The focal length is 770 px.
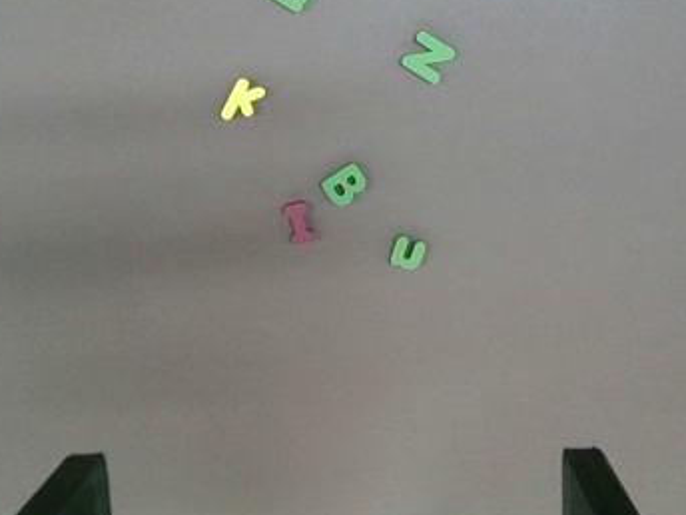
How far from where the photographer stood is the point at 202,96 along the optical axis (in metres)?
0.59

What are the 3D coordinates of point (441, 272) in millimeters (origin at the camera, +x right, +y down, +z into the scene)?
(80, 11, 626)

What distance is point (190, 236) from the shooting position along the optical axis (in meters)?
0.62

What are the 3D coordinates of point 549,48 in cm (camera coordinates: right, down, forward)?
(15.7, -15.8, 56.6)

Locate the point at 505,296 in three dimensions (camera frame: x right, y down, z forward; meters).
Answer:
(0.133, 0.031, 0.630)

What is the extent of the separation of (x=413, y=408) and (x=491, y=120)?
0.825ft

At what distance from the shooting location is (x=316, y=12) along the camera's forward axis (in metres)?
0.56

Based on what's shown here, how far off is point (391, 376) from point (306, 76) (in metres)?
0.26

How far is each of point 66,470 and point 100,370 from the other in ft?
1.64

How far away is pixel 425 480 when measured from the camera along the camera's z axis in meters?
0.69

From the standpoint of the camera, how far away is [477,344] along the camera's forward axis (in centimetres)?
64.4

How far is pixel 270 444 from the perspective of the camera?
0.68 metres

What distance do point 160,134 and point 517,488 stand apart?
42.5cm

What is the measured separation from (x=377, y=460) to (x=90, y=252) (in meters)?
0.30

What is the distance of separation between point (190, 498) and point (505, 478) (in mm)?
274

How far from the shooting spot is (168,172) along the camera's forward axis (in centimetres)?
60.9

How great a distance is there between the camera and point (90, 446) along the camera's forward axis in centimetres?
68.7

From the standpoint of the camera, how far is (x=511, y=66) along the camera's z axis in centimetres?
57.2
